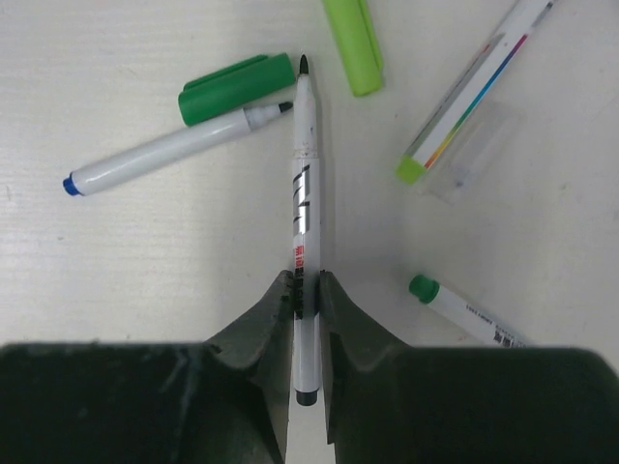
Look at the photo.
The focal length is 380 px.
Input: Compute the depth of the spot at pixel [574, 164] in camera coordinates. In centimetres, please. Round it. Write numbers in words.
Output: Fifteen centimetres.
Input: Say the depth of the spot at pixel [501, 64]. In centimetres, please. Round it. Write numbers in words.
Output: Thirteen centimetres.
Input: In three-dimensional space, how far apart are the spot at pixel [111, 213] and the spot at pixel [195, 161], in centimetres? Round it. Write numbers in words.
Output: Four centimetres.
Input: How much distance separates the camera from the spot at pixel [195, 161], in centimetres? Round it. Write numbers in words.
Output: Fourteen centimetres.
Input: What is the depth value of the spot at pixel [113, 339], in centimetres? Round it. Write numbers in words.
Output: Sixteen centimetres.
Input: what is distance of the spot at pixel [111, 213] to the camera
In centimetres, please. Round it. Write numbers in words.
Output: Fifteen centimetres.
